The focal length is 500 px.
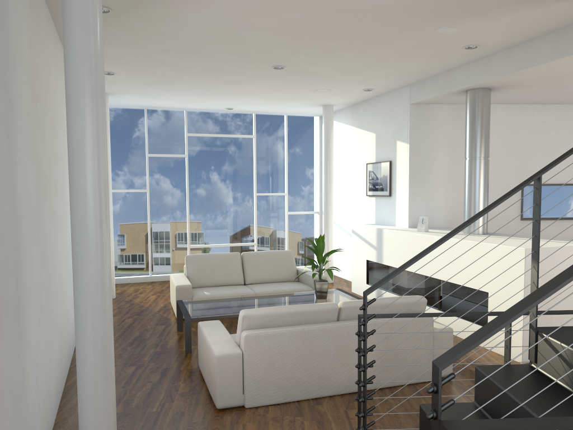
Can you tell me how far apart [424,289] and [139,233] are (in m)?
4.07

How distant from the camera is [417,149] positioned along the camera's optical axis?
5457 mm

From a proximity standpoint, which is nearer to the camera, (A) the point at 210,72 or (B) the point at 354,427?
(B) the point at 354,427

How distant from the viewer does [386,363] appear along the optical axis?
10.4ft

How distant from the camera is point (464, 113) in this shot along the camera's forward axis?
5.45 metres

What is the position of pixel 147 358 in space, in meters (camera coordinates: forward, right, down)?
(3.78, -1.06, 1.00)

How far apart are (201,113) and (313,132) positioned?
69.0 inches

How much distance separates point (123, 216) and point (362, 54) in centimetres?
417

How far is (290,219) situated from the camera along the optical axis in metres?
7.68

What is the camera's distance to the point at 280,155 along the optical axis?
7557 millimetres

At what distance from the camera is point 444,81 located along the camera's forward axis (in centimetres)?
484

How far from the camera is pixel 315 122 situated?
7.71 metres

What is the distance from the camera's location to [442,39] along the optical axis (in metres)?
3.76

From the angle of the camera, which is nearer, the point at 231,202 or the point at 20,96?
the point at 20,96

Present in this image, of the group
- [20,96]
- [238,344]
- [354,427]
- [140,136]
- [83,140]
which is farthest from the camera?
[140,136]

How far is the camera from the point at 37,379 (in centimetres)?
225

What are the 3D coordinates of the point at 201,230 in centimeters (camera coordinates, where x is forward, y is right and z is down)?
(724, -125, 3)

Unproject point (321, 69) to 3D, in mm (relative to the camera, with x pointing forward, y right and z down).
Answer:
(4658, 328, -1491)

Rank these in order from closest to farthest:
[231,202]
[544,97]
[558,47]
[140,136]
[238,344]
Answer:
[238,344], [558,47], [544,97], [140,136], [231,202]

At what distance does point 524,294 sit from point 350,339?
1.43m

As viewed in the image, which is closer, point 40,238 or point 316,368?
point 40,238

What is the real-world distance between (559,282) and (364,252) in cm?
464

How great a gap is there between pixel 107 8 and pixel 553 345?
3034mm
